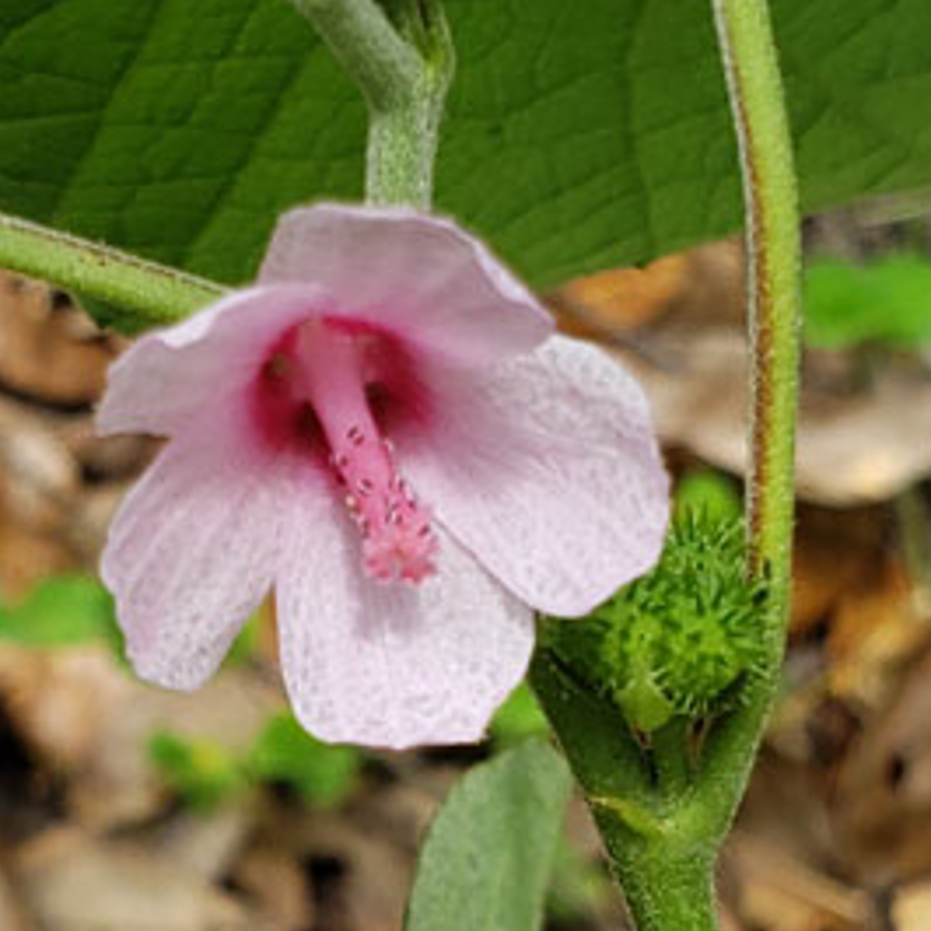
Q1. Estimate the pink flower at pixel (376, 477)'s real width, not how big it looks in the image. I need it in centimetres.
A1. 2.4

